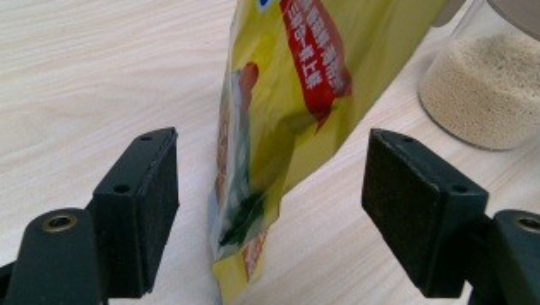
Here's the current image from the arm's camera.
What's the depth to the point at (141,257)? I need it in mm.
77
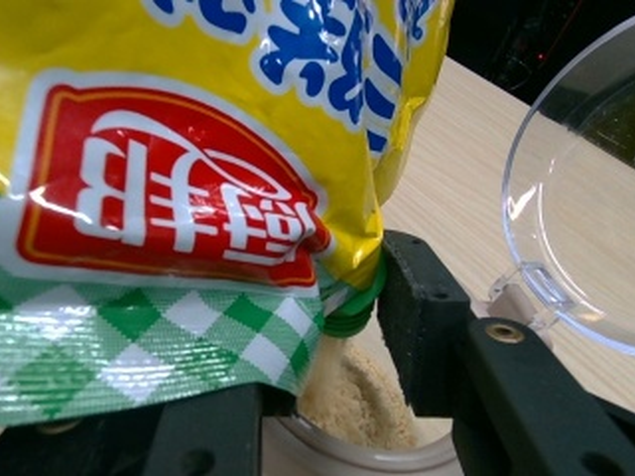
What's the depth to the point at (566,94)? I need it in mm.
118
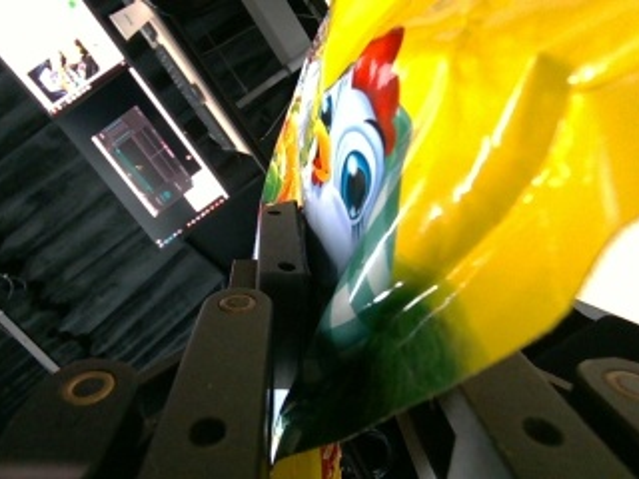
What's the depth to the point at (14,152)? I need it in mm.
1890
